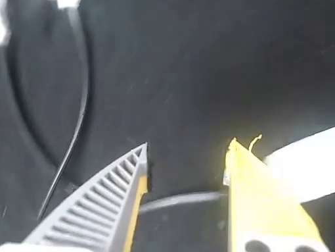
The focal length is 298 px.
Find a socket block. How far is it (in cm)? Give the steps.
Location: (320, 162)
Edges: (310, 135), (332, 193)
Span in pixels = √((332 - 310)² + (193 - 135)²) = 62 px
Real span ≈ 3.3 cm
Distance = focal length · real span / span in pixels = 298 · 3.3 / 62 = 15.9 cm
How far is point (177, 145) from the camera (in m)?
0.185
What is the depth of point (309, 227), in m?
0.082
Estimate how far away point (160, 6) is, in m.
0.188
